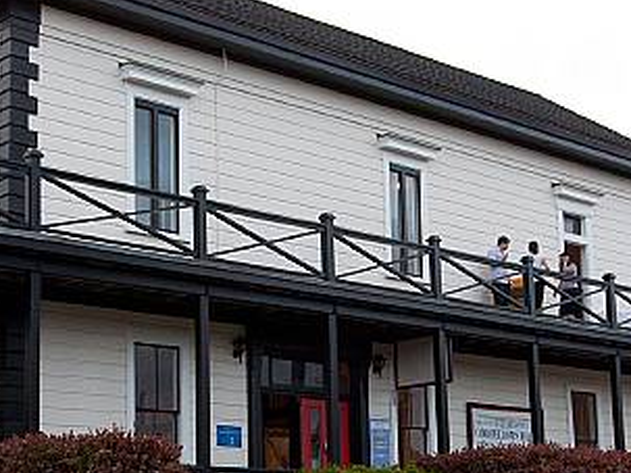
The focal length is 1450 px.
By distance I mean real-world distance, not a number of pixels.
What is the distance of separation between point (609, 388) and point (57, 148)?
13621mm

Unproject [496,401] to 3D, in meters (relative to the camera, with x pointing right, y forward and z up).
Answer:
(3.20, 25.48, -2.90)

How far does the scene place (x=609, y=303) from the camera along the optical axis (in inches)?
997

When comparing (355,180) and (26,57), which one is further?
(355,180)

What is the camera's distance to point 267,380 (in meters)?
21.4

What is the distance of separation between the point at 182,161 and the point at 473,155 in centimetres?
701

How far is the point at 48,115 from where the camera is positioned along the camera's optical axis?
62.2 ft

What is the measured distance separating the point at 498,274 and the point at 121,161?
7.90 metres

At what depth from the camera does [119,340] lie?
19410mm

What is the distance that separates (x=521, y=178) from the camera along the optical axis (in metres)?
26.7

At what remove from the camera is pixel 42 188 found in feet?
61.2

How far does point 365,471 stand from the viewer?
17964 millimetres

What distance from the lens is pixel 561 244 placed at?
89.8 ft

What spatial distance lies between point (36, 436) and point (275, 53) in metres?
8.81

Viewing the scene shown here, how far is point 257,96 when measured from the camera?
21806 millimetres

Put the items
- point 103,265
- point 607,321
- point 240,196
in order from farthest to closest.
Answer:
point 607,321, point 240,196, point 103,265

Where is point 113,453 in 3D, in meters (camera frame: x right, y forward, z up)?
(-1.99, 14.25, -2.14)

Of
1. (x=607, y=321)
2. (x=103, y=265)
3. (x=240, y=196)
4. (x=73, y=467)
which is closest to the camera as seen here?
(x=73, y=467)

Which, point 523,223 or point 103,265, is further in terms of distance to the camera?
point 523,223

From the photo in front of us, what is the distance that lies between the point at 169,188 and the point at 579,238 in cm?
1055

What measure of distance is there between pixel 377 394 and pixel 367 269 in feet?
9.54

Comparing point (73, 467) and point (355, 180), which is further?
point (355, 180)

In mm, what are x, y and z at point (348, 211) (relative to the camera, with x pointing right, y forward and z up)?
(529, 23017, 393)
